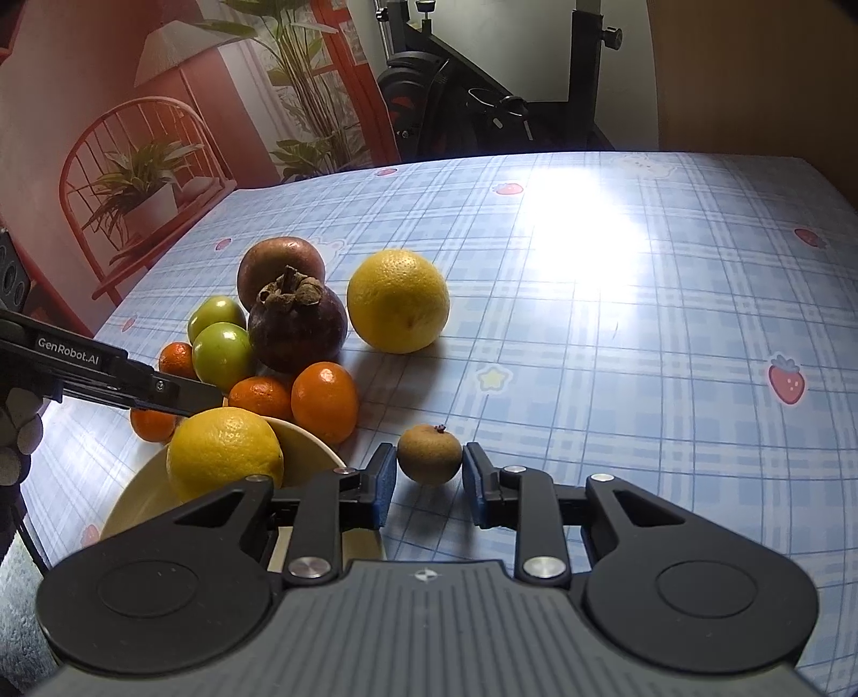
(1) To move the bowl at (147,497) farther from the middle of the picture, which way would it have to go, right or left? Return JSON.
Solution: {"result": "left"}
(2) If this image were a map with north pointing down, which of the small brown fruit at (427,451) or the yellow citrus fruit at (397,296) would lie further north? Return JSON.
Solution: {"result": "the small brown fruit"}
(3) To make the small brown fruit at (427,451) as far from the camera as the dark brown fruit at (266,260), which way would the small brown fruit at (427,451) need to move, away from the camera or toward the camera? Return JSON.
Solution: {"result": "away from the camera"}
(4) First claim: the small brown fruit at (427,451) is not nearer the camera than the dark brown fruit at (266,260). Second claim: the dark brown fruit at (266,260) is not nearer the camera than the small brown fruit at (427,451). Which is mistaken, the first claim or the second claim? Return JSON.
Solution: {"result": "the first claim"}
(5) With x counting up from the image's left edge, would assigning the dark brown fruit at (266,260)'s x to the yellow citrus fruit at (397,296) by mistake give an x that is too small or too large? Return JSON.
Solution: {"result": "too small"}
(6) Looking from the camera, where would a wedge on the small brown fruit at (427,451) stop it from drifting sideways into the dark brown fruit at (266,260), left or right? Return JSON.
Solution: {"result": "left"}
